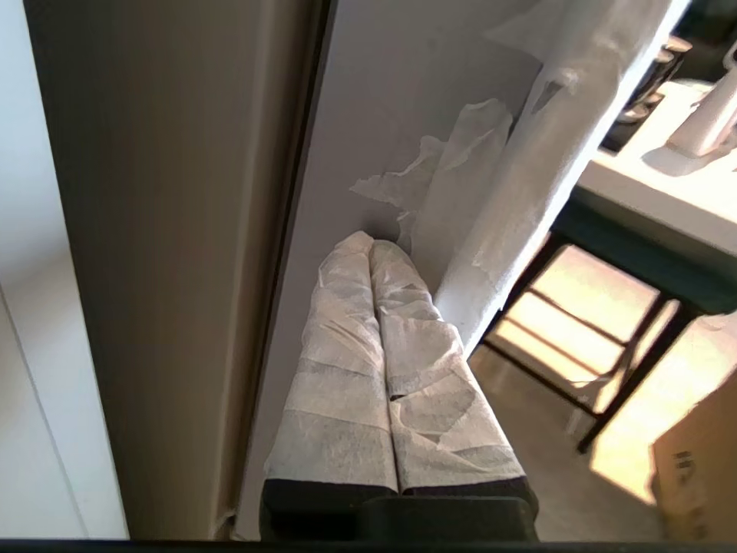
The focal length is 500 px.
(1) Tell me if the point at 672,477 is beyond 3 m from the camera. (Y/N)
Solution: N
(2) Tell me if the point at 542,469 is beyond 0.5 m from the camera. (Y/N)
Solution: Y
(3) Tell me if the point at 599,475 is beyond 1 m from the camera. (Y/N)
Solution: Y
(4) Tell me if the point at 629,232 is beyond 2 m from the camera. (Y/N)
Solution: N
(5) Tell me if the point at 736,341 is beyond 1 m from the camera. (Y/N)
Solution: Y
